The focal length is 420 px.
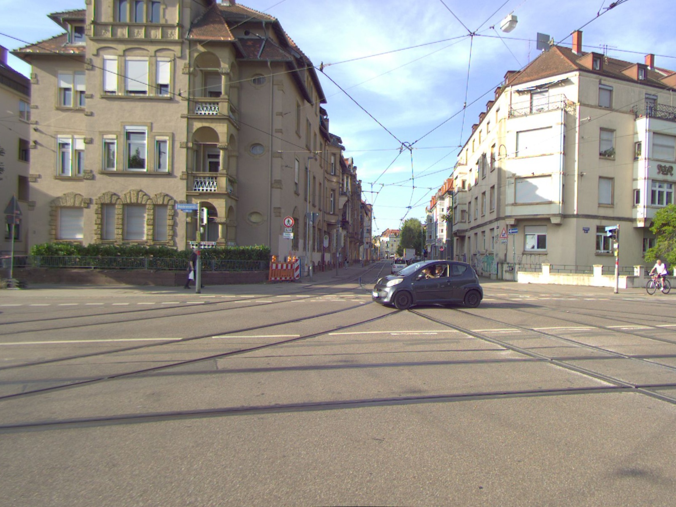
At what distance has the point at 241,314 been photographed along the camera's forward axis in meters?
9.54

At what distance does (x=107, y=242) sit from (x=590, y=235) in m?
29.8

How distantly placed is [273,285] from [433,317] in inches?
387

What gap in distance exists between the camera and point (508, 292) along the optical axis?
17212 mm

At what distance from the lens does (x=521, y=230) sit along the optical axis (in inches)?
1199

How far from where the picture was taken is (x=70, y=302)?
451 inches

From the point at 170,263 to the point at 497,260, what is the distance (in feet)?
75.4

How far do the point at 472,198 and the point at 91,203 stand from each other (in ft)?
106

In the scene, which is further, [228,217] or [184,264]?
[228,217]

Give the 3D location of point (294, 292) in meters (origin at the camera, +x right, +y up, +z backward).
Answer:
(-1.60, -1.37, -15.54)

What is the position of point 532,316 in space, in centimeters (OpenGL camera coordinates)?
(493, -152, -1024)

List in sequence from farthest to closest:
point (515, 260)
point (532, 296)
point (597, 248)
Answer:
point (597, 248) > point (515, 260) > point (532, 296)

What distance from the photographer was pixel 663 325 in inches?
357

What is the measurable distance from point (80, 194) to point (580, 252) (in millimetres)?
31437

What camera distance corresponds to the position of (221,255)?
21131 mm

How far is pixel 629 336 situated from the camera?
7853mm

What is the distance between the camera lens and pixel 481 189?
122 feet

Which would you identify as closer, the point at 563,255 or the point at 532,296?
the point at 532,296

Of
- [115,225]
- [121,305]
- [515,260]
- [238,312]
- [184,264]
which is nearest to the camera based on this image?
[238,312]

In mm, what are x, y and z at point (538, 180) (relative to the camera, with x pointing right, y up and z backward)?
(14352, 5023, -28870)

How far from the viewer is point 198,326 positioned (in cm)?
823

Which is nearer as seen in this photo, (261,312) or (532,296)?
(261,312)

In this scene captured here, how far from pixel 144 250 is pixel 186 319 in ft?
40.7
